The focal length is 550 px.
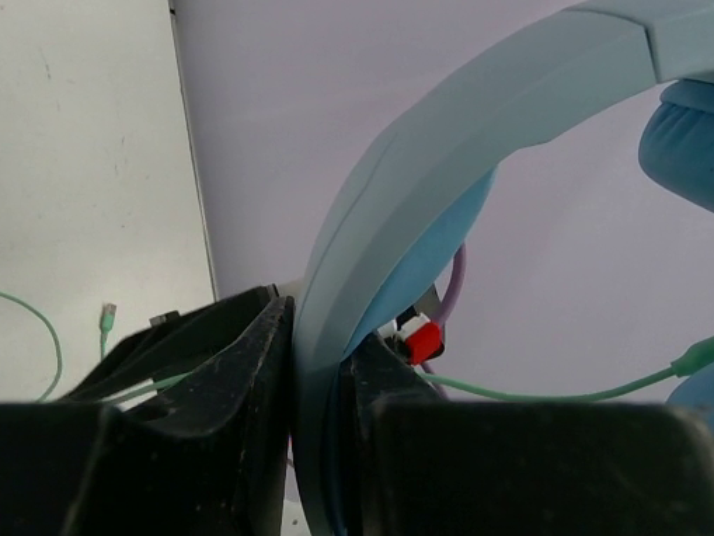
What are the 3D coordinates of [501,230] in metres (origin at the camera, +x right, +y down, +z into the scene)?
(0.210, -0.055, 0.807)

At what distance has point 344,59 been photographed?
84.2cm

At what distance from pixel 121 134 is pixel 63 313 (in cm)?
24.5

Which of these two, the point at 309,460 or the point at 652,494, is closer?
the point at 652,494

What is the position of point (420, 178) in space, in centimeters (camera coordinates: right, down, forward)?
(1.1, -1.5, 9.3)

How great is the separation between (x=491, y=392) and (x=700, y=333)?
294 millimetres

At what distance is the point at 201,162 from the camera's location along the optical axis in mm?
904

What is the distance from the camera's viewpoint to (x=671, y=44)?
87 mm

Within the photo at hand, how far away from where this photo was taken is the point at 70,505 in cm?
3.4

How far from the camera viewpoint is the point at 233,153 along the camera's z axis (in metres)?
0.893

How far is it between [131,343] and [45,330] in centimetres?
26.9

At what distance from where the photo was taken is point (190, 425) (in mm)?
67

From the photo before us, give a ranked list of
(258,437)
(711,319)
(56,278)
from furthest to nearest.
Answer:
(711,319)
(56,278)
(258,437)

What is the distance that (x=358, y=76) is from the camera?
2.763 feet

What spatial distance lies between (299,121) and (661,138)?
78.9cm

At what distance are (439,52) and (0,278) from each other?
64.6cm

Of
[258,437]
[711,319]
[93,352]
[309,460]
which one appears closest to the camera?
[258,437]

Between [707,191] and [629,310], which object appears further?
[629,310]

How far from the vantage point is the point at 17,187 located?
20.00 inches

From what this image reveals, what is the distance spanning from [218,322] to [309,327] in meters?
0.184

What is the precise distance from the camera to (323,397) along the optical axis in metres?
0.109

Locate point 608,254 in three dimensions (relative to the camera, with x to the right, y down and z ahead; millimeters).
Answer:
(352, -19, 780)

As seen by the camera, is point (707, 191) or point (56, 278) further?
point (56, 278)
